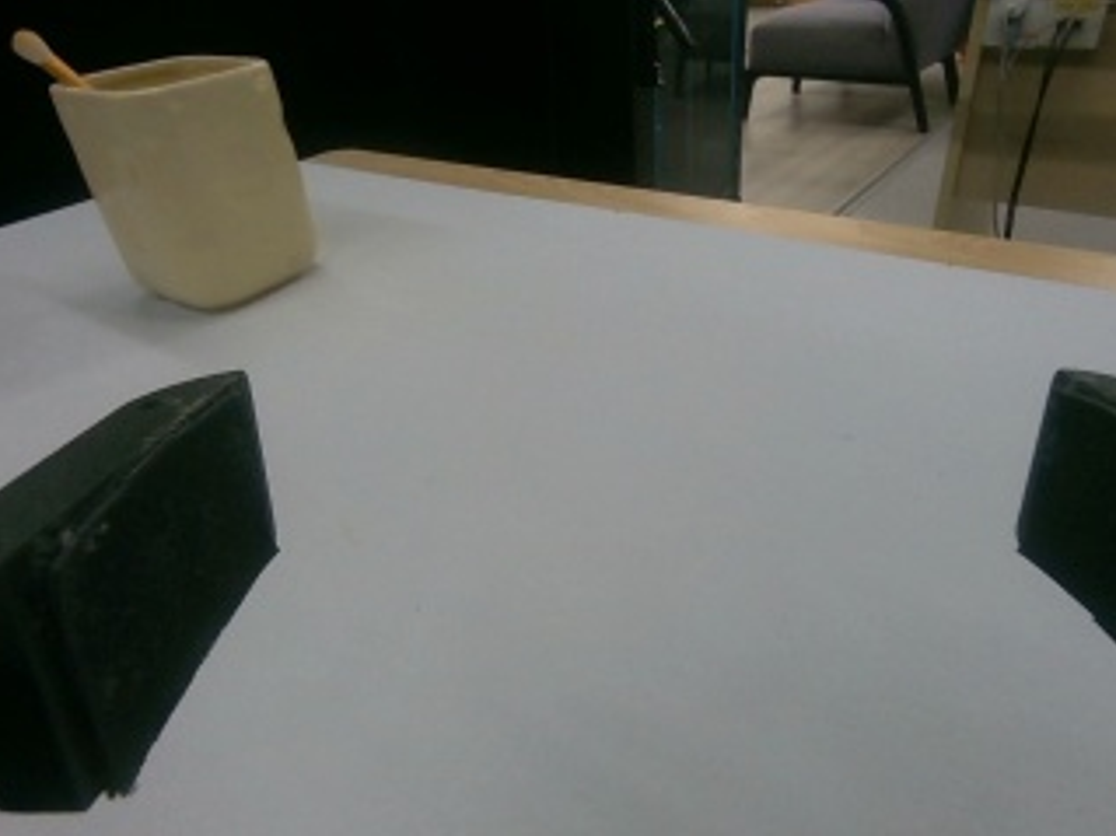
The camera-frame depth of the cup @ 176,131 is 13.7 in.
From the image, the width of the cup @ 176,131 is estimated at 3.9 in.
